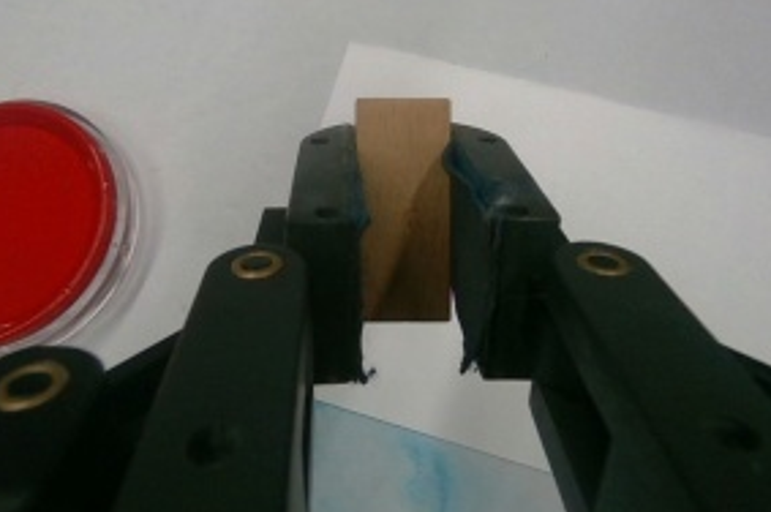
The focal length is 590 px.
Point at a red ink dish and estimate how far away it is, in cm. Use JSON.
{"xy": [1, 221], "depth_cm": 17.6}
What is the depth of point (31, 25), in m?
0.210
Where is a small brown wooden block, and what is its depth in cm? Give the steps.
Location: (401, 126)
Edge pixels: (403, 99), (403, 320)
Size in the image = 320 − 99 = 221 px
Actual size ≈ 3.9 cm
Depth = focal length × actual size ÷ size in the image = 590 × 3.9 ÷ 221 = 10.4 cm
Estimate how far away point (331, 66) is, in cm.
19.5
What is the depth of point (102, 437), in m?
0.061
